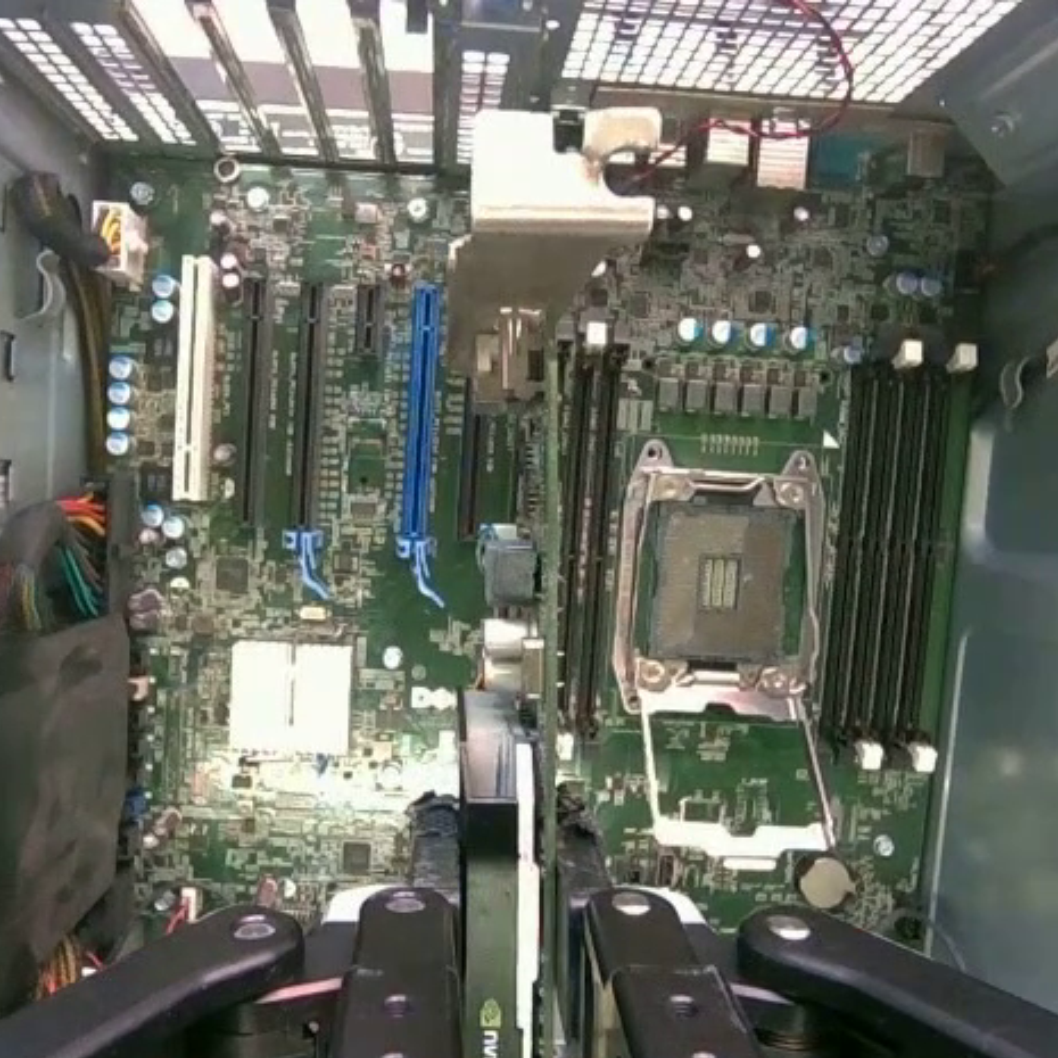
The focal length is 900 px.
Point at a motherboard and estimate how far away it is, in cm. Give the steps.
Location: (333, 494)
Opposite edges: (146, 526), (951, 539)
Size in the image = √((951 − 146)² + (539 − 526)²) = 805 px
True size ≈ 30.1 cm
Distance from the camera = focal length × true size / size in the image = 900 × 30.1 / 805 = 33.7 cm
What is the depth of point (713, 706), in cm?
33.5
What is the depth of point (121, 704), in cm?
30.7
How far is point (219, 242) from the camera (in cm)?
32.5
